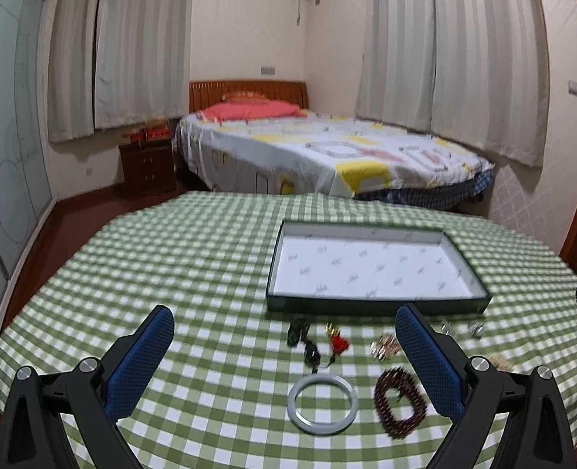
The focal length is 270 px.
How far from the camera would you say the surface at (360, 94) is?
I'd say 213 cm.
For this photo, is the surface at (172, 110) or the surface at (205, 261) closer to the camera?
Looks like the surface at (205, 261).
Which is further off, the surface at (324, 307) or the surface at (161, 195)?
The surface at (161, 195) is further.
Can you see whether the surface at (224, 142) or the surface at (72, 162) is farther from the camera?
The surface at (72, 162) is further away.
